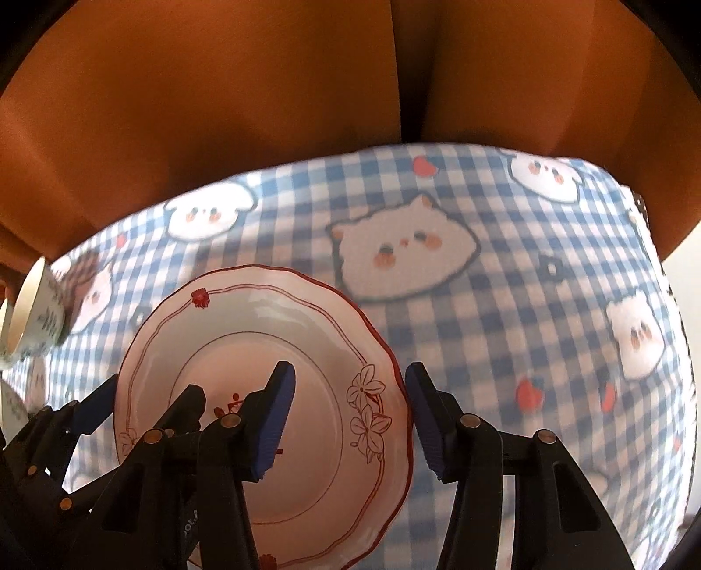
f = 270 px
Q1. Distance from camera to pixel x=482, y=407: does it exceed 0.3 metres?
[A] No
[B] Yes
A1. [A]

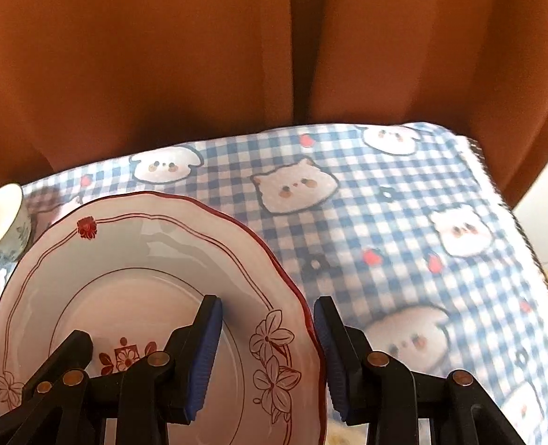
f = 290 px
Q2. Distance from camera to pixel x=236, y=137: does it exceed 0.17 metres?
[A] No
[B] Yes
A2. [B]

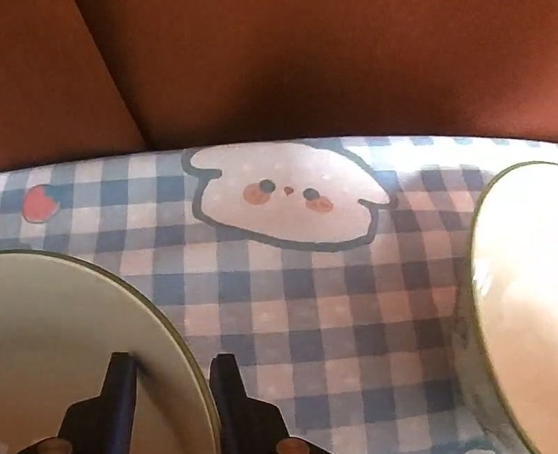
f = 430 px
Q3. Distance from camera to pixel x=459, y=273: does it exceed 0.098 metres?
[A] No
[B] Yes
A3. [B]

